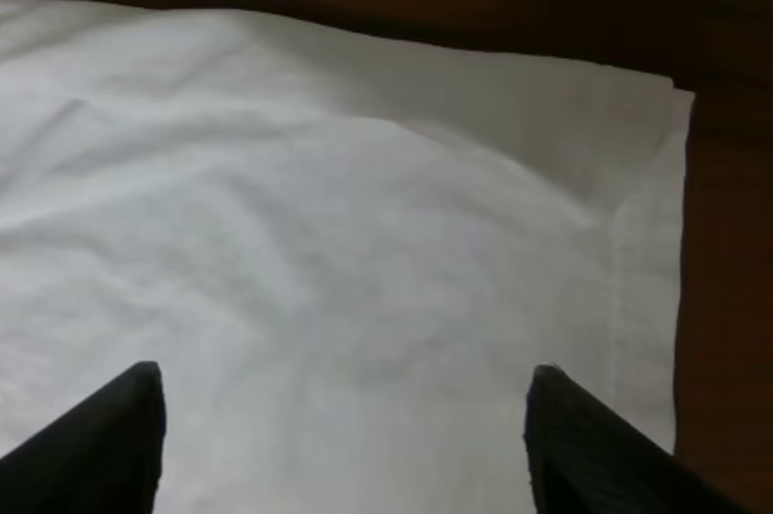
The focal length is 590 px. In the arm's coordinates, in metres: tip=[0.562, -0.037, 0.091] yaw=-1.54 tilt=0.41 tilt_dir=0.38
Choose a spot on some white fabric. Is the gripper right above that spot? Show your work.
White fabric: at (341, 217)
Where the gripper would land: (391, 289)
Gap right in the picture ≈ -0.016 m
Gap up in the picture ≈ 0.023 m
Picture right, in the arm's axes = (cos(yaw), sin(yaw)) = (cos(-1.54), sin(-1.54)) = (0.031, -1.000)
Picture up, in the arm's axes = (-sin(yaw), cos(yaw)) = (1.000, 0.031)
Move = gap right * picture right + gap up * picture up = -0.016 * (0.031, -1.000) + 0.023 * (1.000, 0.031) = (0.023, 0.017) m
Goal = tip + move = (0.562, -0.037) + (0.023, 0.017) = (0.585, -0.020) m
Distance to move = sqrt(0.023^2 + 0.017^2) = 0.029 m
Lined up (within 0.02 m)? 0.029 >= 0.02, so no
